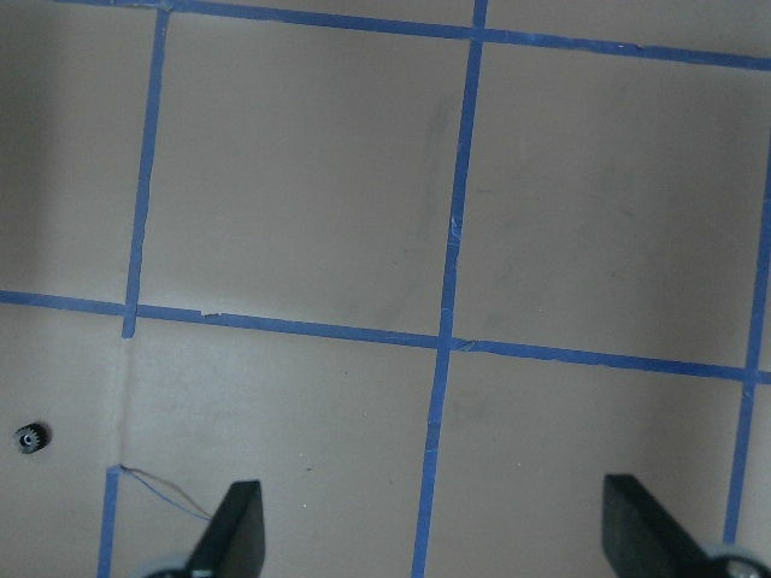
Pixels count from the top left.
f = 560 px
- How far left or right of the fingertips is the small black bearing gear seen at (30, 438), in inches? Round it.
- Estimate: 12in to the left.
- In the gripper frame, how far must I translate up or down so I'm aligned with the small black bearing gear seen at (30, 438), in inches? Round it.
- The gripper should go 4in down.
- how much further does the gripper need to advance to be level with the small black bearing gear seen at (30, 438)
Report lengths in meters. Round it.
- Looks like 0.27m.
